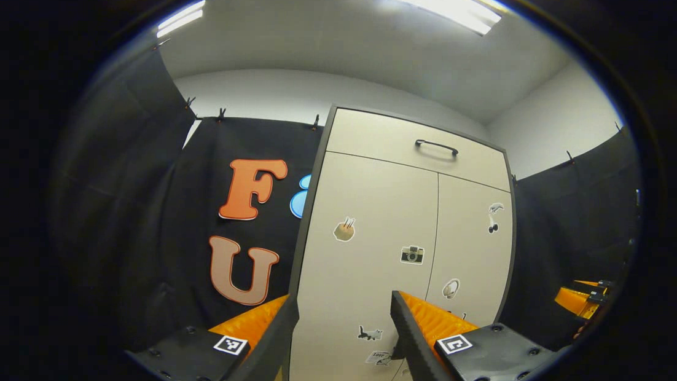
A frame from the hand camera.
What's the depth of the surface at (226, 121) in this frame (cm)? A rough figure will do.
Around 92 cm.

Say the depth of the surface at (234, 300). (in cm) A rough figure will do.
Around 65 cm.

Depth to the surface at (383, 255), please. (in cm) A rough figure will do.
Around 35 cm.

